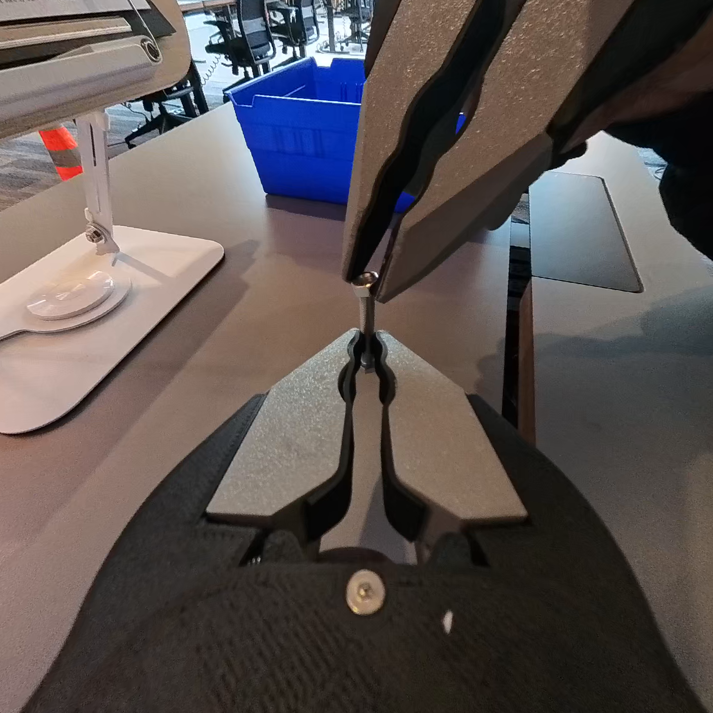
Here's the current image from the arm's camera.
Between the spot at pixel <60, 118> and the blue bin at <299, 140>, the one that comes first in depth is the spot at pixel <60, 118>.
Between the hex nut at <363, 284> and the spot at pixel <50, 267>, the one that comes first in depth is the hex nut at <363, 284>.
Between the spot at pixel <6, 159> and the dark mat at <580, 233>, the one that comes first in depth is the dark mat at <580, 233>.
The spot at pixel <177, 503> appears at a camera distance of 6.7 centimetres.
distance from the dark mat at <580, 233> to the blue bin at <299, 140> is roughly 31.5 centimetres
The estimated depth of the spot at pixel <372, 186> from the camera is 10.8 centimetres.
